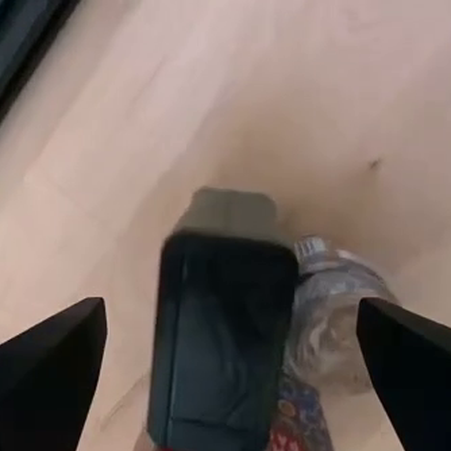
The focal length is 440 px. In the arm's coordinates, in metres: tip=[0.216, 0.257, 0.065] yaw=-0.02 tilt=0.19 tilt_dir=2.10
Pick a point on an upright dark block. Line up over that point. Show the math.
Upright dark block: pixel (220, 338)
Where the gripper would land: (230, 323)
Gap right in the image: about -0.002 m
Gap up in the image: about 0.001 m
Image right, in the arm's axes = (cos(yaw), sin(yaw)) = (cos(-0.02), sin(-0.02)) = (1.000, -0.020)
Image up, in the arm's axes = (-sin(yaw), cos(yaw)) = (0.020, 1.000)
Move = gap right * image right + gap up * image up = -0.002 * (1.000, -0.020) + 0.001 * (0.020, 1.000) = (-0.002, 0.001) m
Target = tip + move = (0.216, 0.257) + (-0.002, 0.001) = (0.214, 0.258) m
Length of the move = sqrt((-0.002)^2 + 0.001^2) = 0.002 m
Lined up already (within 0.02 m)? 0.002 < 0.02, so yes
